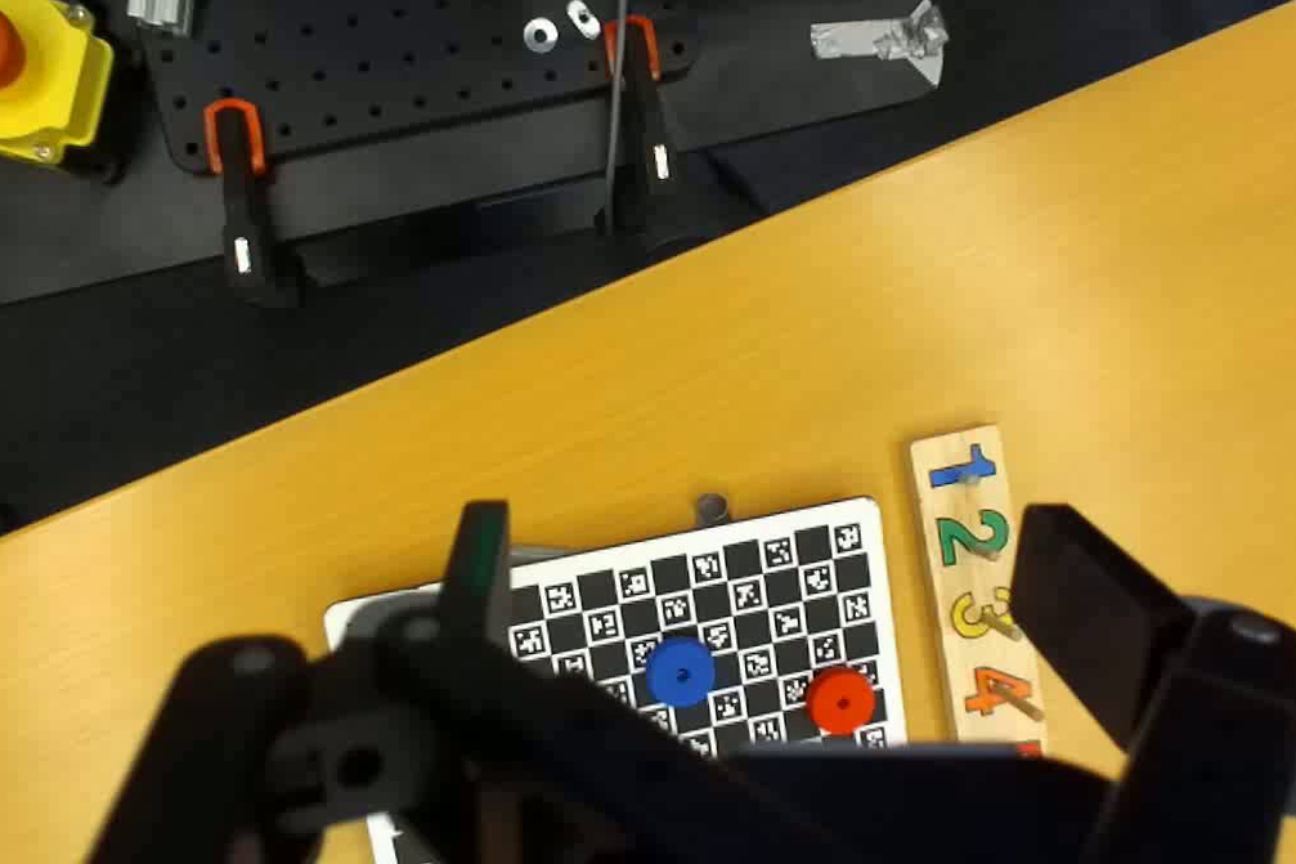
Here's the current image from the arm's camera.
Operator: Robot gripper fingers open to 74 millimetres: is the blue disc too wide to fit between them? (yes/no)
Robot: No.
Operator: Horizontal direction for moving the blue disc to the wooden number board at (959, 462)? (left/right)
Robot: Right.
Operator: To get to the blue disc in this view, which way must the pegboard at (363, 41) slide, left or right?
Robot: Right.
Operator: Judging by the image, which way, down or up, should the blue disc go to reach the pegboard at (363, 41)?
Robot: Up.
